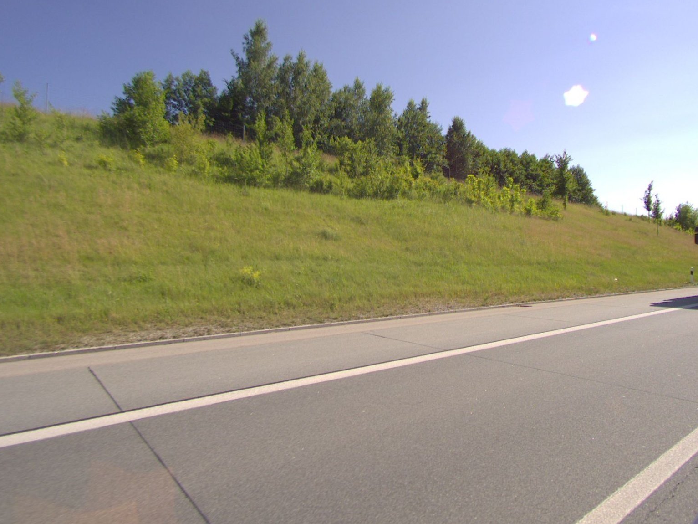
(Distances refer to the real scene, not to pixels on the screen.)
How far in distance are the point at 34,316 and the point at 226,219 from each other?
8293 millimetres

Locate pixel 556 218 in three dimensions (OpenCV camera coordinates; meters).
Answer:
(18.42, -3.75, 39.02)

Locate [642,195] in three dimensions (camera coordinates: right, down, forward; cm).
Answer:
(4075, -890, 6029)

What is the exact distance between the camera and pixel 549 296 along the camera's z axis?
17244mm

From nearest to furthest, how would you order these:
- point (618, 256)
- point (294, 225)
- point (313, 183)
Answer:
1. point (294, 225)
2. point (313, 183)
3. point (618, 256)

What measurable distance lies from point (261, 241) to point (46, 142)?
32.6 feet

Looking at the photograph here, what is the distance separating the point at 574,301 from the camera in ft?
52.1

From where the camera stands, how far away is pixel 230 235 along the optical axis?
49.9ft

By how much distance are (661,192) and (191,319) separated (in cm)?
5755

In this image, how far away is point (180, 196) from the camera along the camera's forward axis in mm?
17306

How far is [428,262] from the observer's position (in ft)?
59.9

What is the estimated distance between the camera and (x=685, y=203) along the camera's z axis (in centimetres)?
6906

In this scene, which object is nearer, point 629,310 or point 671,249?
point 629,310

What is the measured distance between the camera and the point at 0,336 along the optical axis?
8.03m

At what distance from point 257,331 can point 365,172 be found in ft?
73.4

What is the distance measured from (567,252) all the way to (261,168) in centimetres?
1854

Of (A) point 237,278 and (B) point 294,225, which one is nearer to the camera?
(A) point 237,278

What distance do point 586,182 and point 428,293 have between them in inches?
2661

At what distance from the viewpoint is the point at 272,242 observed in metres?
15.6

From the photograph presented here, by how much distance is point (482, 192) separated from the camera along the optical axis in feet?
112

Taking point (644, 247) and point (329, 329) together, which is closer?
point (329, 329)

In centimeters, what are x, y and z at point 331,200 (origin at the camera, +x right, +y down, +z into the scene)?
(-85, -293, 2255)

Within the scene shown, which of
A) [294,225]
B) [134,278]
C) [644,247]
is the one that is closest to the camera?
[134,278]
